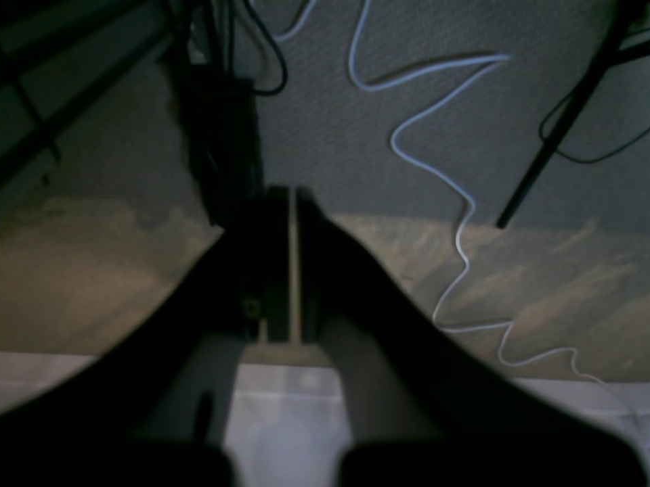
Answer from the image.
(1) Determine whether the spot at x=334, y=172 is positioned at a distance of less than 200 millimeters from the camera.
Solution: no
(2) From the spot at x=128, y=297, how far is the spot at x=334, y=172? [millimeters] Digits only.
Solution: 460
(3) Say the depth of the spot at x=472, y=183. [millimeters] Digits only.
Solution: 605
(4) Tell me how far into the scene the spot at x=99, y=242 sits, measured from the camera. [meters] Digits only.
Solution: 0.587
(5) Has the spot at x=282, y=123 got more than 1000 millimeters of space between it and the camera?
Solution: no
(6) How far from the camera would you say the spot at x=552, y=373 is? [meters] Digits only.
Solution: 1.039
